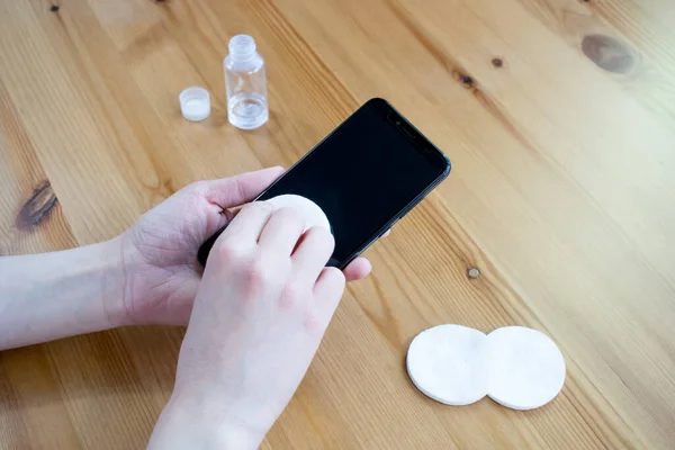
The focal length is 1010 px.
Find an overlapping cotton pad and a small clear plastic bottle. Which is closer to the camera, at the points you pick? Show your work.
Overlapping cotton pad: pixel (486, 366), depth ≈ 57.3 cm
Small clear plastic bottle: pixel (245, 84), depth ≈ 69.1 cm
Compare the depths: 57.3 < 69.1
Closer to the camera: overlapping cotton pad
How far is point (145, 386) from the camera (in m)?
0.565
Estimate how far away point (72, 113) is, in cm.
67.0
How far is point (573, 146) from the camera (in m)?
0.663
